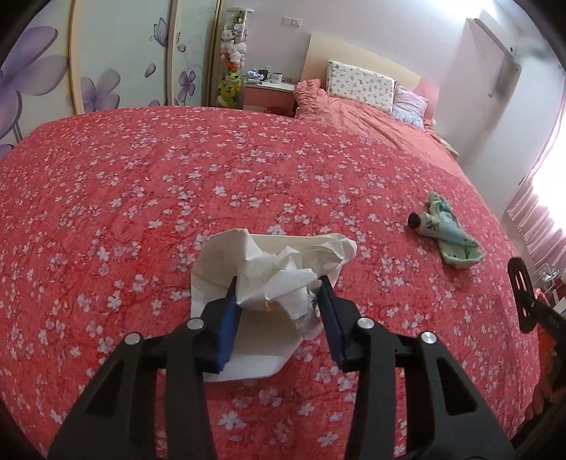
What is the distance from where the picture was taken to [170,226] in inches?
5.80

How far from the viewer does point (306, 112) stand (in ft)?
3.84

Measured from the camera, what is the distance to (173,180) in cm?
18.0

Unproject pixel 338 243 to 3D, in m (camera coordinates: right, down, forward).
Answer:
(0.033, 0.008, 0.125)

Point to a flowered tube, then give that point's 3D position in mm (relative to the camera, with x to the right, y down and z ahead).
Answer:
(433, 225), at (153, -5, 183)

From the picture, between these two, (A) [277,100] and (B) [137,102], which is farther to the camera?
(A) [277,100]

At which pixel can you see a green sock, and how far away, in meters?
[456,248], 0.189 meters

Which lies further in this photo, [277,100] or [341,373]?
[277,100]

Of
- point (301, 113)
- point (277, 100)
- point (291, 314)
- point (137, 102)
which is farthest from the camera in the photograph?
point (277, 100)

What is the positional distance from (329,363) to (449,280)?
0.507 feet

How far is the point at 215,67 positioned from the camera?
1520 mm

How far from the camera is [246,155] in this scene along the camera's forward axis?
0.23m

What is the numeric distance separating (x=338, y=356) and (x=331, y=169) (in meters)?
0.21

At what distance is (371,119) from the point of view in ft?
4.42

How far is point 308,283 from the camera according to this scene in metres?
0.10

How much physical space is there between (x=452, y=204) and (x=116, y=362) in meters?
0.41

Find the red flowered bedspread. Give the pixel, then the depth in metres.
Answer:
(177, 177), 0.184 metres

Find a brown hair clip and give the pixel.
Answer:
(520, 283)

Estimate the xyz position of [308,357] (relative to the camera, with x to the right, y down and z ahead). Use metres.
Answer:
(0.014, 0.073, 0.108)

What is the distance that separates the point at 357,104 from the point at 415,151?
0.66 metres

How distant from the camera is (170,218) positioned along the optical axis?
0.499 ft

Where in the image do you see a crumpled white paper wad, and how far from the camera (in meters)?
[272,283], 0.098 meters
